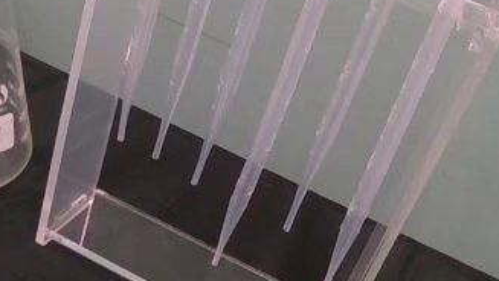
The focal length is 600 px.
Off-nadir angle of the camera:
61 deg
